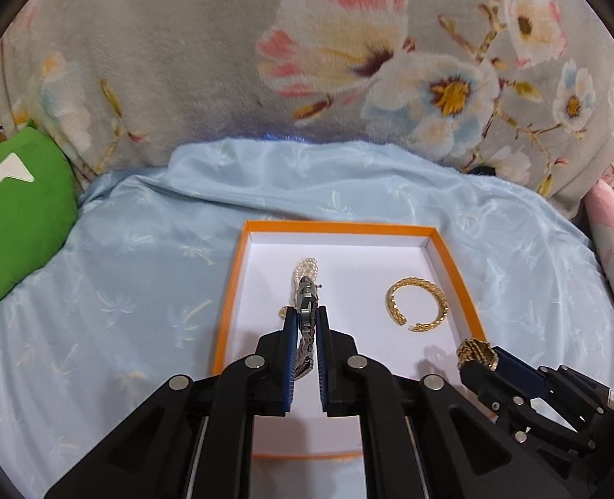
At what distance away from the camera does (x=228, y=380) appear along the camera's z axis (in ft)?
0.225

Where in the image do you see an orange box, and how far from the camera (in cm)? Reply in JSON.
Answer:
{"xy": [227, 311], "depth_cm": 17.7}

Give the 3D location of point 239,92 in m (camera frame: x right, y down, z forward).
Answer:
(-0.086, -0.201, 0.265)

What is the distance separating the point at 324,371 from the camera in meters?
0.077

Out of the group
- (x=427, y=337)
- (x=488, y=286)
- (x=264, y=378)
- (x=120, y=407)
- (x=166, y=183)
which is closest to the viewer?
(x=264, y=378)

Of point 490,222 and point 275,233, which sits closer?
point 275,233

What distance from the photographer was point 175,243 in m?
0.255

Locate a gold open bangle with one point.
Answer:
[417, 304]

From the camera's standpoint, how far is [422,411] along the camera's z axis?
0.058m

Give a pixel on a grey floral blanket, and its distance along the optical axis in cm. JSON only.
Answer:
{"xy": [346, 67], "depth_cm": 24.2}

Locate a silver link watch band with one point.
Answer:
(307,306)

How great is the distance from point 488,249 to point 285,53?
0.343m

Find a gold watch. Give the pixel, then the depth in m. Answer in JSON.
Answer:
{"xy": [477, 350], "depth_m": 0.129}

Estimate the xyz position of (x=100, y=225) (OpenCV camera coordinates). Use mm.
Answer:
(-286, -33, 256)

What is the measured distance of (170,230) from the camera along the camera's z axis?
262mm

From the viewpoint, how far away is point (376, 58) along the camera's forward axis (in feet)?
0.750

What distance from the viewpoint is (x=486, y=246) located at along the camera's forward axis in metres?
0.258

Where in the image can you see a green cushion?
(21, 221)

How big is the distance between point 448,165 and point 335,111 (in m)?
0.228

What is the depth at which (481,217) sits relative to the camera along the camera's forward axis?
0.281 meters

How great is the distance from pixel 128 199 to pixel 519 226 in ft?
1.895

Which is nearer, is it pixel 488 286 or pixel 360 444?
pixel 360 444

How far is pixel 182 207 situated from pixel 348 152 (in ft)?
0.711
